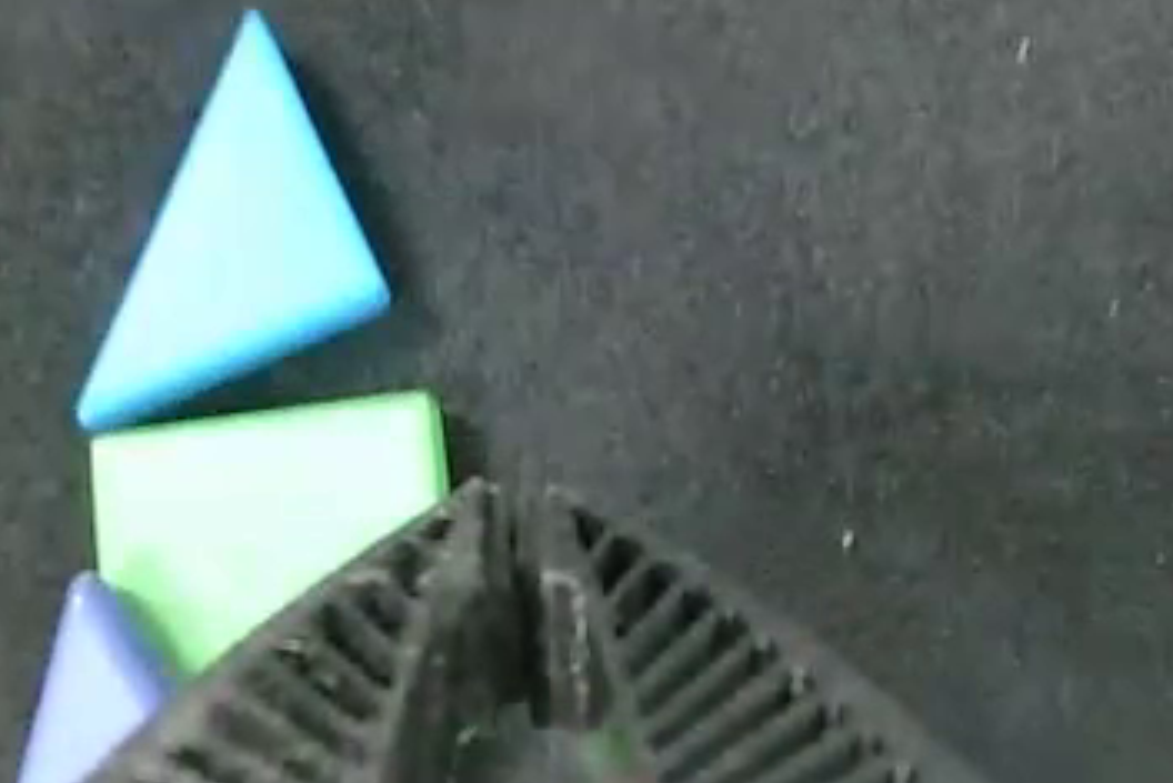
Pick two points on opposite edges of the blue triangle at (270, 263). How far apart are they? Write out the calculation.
Physical size ≈ 2.6 cm
Opposite edges: (157, 215), (378, 310)
Size in the image = sqrt((378 - 157)^2 + (310 - 215)^2) = 241 px
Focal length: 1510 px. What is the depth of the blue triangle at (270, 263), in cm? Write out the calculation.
Depth = focal length * physical size / size in the image = 1510 * 2.6 / 241 = 16.3 cm
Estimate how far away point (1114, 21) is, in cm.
17.4
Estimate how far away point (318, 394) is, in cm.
16.9
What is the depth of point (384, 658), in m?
0.108
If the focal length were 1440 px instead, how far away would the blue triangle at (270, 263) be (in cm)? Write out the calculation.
Depth = focal length * physical size / size in the image = 1440 * 2.6 / 241 = 15.5 cm
